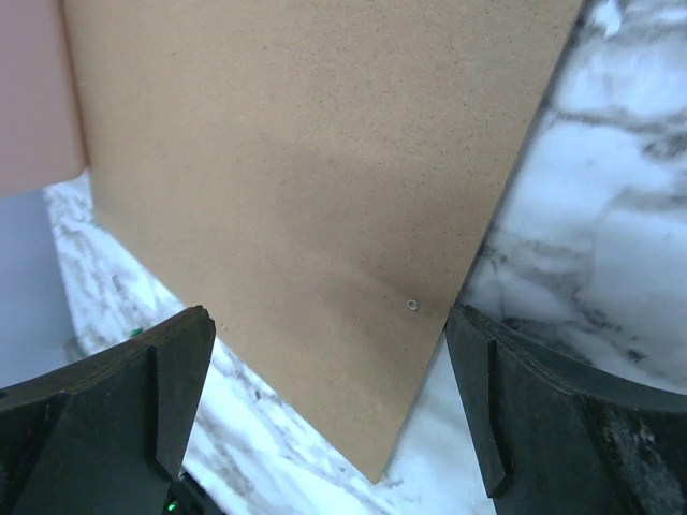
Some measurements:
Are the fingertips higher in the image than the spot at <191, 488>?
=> yes
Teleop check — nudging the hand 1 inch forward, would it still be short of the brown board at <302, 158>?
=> yes
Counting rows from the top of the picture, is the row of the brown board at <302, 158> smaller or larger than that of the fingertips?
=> smaller
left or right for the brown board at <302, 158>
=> left
